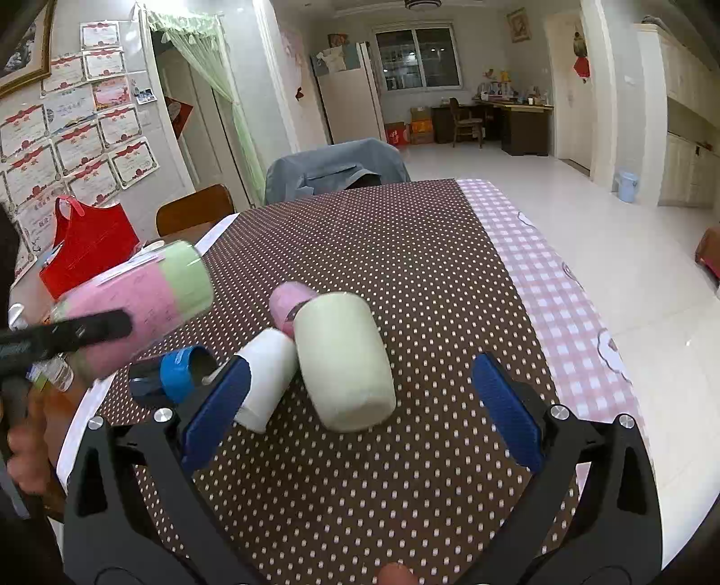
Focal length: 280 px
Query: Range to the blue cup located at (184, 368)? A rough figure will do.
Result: about 22 cm
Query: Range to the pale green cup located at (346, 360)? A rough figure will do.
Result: about 20 cm
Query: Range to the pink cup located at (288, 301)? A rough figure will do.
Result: about 28 cm
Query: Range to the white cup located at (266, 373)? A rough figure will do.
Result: about 22 cm
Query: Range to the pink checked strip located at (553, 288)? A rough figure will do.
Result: about 29 cm
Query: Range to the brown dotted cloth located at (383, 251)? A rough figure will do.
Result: about 43 cm
